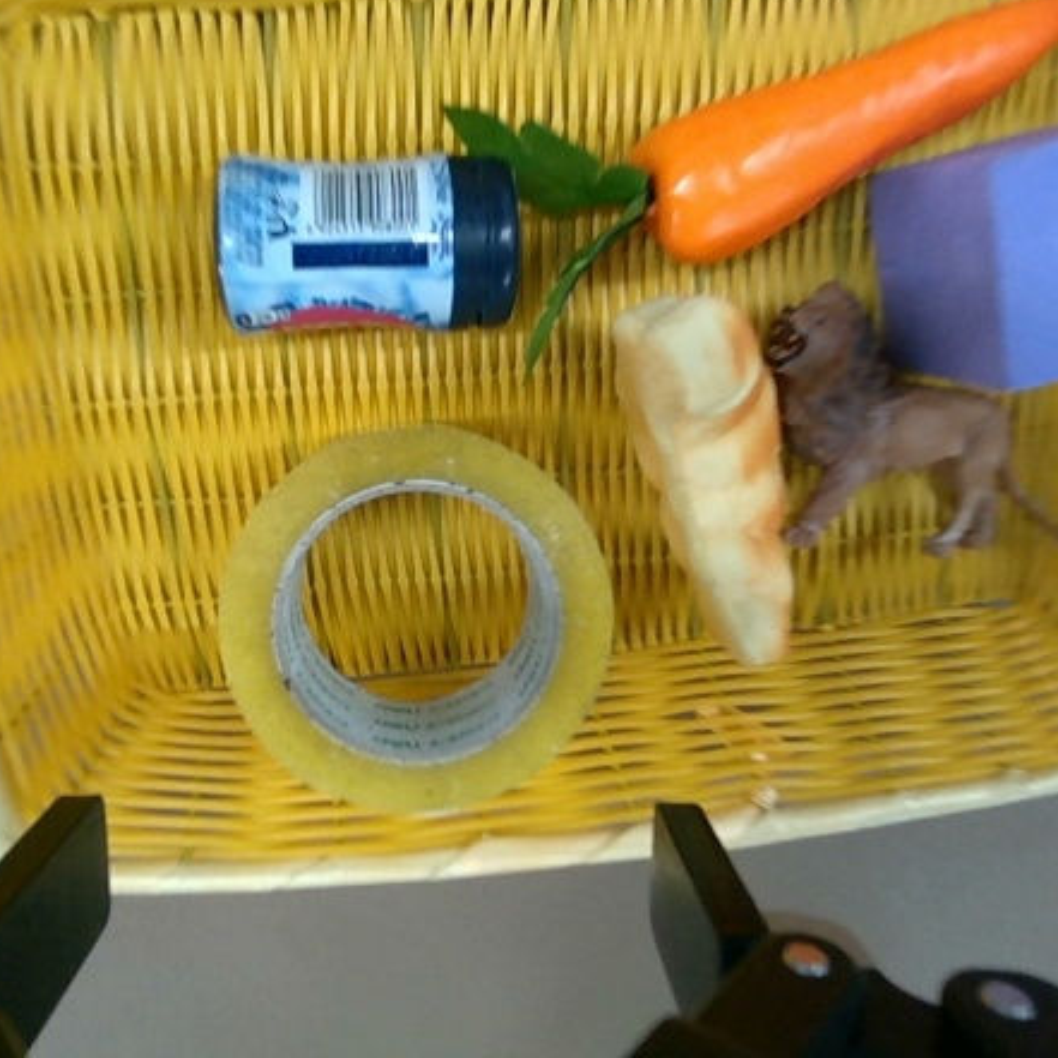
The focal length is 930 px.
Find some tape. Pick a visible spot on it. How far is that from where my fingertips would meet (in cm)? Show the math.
Where the fingertips would meet: pixel (388, 824), depth ≈ 16.4 cm
Tape: pixel (377, 752), depth ≈ 26.8 cm
Forward = object depth - fingertip depth = 26.8 - 16.4 = 10.4 cm
Right of the fingertips ≈ -1.0 cm
Down from the fingertips ≈ 1.7 cm
Straight-line distance = √(forward² + right² + down²) = √(10.4² + (-1.0)² + 1.7²) = 10.6 cm
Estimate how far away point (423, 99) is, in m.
0.270
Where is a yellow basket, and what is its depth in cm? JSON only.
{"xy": [3, 97], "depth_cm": 25.7}
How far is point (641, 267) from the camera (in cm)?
29.2
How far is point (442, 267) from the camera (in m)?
0.242
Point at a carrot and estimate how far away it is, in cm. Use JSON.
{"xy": [723, 176], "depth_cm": 25.5}
